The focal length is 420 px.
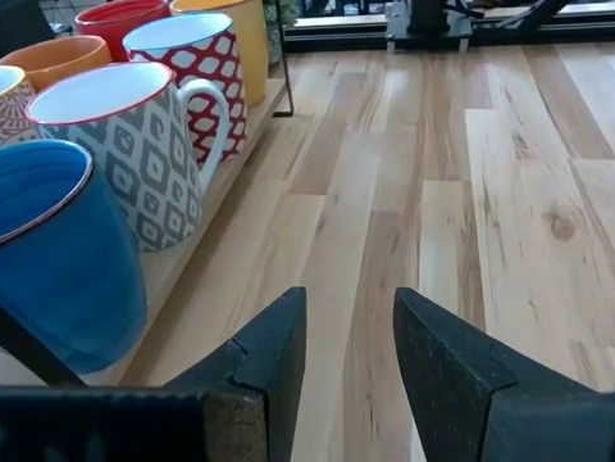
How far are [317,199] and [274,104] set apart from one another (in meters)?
0.142

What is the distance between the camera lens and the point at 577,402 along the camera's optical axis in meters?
0.044

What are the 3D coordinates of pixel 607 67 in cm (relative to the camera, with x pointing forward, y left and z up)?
(51.8, -38.5, 20.9)

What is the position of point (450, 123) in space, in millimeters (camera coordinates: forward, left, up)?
(460, -160, 120)

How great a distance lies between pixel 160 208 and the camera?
27.5 centimetres

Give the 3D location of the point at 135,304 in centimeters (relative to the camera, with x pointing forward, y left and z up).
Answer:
(22.8, 9.4, -4.0)

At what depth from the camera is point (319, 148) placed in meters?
0.454

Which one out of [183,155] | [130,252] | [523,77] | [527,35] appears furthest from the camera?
[527,35]

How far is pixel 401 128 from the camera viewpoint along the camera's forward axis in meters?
0.463

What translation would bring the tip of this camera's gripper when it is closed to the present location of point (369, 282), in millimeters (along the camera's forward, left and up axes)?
(196, -33, -18)

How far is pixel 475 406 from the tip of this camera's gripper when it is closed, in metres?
0.047

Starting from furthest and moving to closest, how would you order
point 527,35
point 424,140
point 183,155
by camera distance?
point 527,35 → point 424,140 → point 183,155

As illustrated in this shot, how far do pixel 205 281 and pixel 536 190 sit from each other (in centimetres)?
29.3

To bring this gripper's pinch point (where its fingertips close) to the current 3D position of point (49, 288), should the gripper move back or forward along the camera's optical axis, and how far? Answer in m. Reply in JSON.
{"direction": "forward", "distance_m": 0.065}

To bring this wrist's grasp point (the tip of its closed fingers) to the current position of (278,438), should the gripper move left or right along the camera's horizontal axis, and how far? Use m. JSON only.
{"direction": "left", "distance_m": 0.017}

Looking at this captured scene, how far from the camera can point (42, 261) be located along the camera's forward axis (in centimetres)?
16.7

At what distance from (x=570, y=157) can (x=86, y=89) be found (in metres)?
0.409

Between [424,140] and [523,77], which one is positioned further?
[523,77]

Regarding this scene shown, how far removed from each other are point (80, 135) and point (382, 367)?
0.713 ft

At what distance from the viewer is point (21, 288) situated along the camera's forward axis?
16.5 cm

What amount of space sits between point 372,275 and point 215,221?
0.155 m

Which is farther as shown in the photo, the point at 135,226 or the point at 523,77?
the point at 523,77

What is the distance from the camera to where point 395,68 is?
0.591 m

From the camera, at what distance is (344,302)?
29.5 cm

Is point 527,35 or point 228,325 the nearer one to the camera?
point 228,325

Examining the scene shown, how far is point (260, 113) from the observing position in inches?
17.14

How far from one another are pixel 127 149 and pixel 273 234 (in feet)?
0.489
